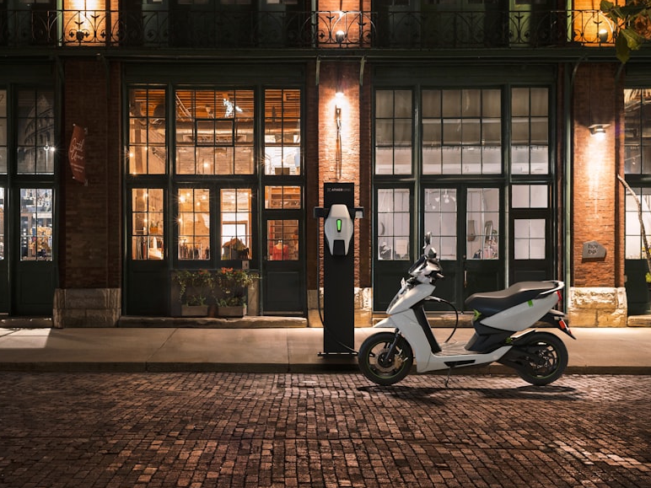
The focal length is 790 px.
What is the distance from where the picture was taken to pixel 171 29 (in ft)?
50.8

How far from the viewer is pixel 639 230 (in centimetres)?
1577

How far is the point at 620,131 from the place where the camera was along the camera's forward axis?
15.7 meters

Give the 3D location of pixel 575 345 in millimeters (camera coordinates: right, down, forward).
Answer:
(3974, 1612, 12636)

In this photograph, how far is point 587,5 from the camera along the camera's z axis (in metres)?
15.6

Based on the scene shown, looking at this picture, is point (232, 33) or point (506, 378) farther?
point (232, 33)

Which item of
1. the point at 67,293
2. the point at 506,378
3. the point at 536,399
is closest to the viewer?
the point at 536,399

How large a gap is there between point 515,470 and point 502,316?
3778mm

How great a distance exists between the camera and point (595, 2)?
50.9ft

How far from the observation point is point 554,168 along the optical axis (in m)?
15.8

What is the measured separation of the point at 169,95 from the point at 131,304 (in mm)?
4246

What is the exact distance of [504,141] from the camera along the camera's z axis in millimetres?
15836

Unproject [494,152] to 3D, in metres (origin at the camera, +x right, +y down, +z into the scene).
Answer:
(3.36, -1.83, 15.86)

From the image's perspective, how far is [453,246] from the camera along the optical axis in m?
15.8

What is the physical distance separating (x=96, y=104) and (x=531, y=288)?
9585mm

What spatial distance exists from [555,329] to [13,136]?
11140 mm

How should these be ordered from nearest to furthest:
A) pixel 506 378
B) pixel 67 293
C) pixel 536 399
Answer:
pixel 536 399 → pixel 506 378 → pixel 67 293

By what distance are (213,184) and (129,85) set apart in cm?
259

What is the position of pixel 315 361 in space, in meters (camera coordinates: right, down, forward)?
(-0.14, 1.63, 10.84)

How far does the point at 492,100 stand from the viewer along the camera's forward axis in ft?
52.4

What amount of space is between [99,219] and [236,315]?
10.7ft

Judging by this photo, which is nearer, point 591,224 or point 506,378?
point 506,378
